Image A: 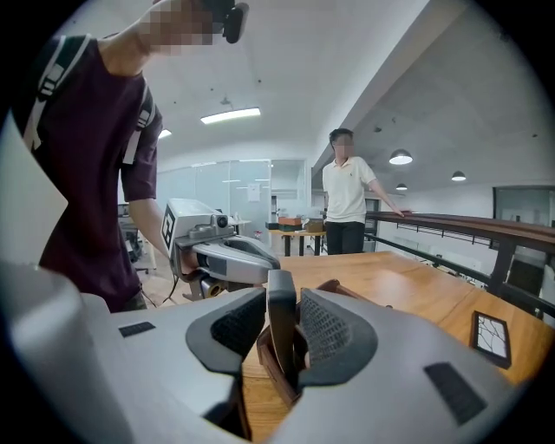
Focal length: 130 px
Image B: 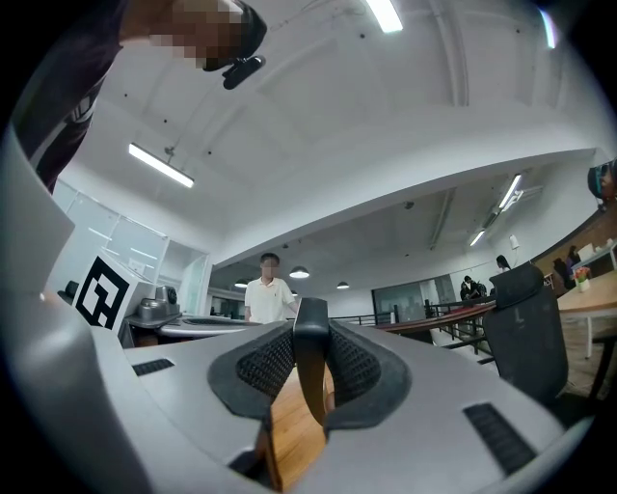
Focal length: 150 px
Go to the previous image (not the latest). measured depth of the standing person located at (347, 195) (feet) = 3.9
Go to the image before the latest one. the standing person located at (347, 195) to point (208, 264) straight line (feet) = 4.3
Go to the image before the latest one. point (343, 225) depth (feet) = 4.0
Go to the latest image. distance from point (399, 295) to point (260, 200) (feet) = 23.2
